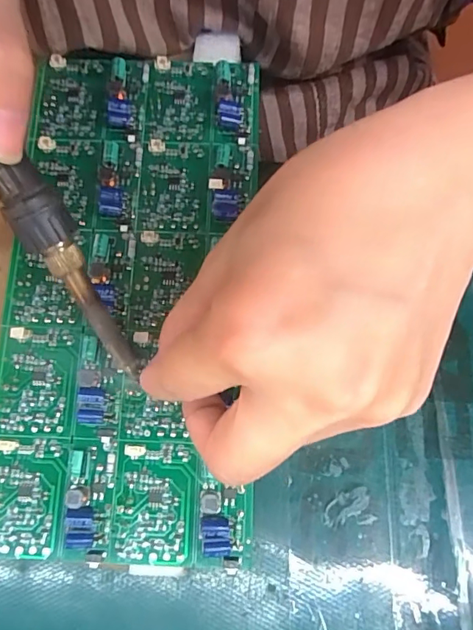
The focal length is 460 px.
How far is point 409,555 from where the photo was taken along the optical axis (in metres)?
0.187

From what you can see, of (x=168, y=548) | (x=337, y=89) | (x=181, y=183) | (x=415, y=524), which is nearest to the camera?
(x=168, y=548)

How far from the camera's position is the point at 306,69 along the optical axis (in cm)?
25.4

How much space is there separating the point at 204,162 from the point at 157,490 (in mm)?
147

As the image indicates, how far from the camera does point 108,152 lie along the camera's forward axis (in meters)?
0.213

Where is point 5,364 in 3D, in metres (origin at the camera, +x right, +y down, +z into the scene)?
(-0.097, 0.021, 0.188)

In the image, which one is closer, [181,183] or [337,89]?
[181,183]

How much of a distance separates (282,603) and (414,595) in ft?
0.171

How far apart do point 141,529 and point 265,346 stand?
0.352 feet

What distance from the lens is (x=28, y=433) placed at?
0.590 feet

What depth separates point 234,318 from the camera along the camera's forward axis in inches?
4.30

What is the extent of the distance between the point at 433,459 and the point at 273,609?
3.54 inches

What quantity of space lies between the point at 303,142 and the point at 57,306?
194mm

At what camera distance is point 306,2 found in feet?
0.732

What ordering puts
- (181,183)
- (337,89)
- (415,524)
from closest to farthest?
(415,524)
(181,183)
(337,89)

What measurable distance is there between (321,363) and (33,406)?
0.130m

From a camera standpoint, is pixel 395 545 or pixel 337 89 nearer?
pixel 395 545

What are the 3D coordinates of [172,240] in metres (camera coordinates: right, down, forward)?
(-0.029, -0.033, 0.207)

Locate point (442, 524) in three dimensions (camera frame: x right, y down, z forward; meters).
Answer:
(0.083, 0.085, 0.190)

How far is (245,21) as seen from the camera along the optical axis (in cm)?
24.0

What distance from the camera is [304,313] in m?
0.109

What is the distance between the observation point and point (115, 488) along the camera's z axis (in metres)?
0.175
